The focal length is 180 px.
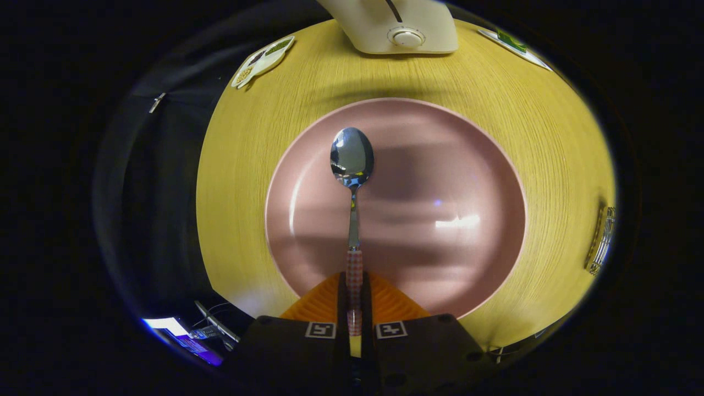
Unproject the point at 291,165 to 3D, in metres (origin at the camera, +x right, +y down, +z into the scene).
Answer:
(-0.056, -0.039, 0.143)

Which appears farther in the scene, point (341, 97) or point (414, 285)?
point (341, 97)

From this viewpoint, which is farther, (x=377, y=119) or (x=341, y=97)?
(x=341, y=97)

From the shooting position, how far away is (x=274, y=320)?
0.202ft

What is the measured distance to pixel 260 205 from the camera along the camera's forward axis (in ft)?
0.64

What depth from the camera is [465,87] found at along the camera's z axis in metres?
0.11

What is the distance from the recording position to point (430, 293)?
125mm

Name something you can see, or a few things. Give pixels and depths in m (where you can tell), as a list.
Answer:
- flat white card [514, 49]
- cream-coloured appliance [399, 25]
- pink plate [440, 164]: 0.121 m
- wire cutlery holder [602, 239]
- small divided dish [263, 60]
- spoon [353, 220]

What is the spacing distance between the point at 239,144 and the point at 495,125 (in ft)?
1.04

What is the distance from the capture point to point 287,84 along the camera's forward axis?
18.6 cm

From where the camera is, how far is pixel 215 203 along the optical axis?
243 mm

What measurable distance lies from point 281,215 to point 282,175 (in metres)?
0.04

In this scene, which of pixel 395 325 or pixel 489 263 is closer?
pixel 395 325

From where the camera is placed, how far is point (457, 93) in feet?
0.38

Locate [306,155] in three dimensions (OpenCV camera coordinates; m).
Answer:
(-0.043, -0.049, 0.145)

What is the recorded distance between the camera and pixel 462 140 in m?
0.11

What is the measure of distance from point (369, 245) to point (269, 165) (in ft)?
0.50

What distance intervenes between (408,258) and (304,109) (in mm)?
203
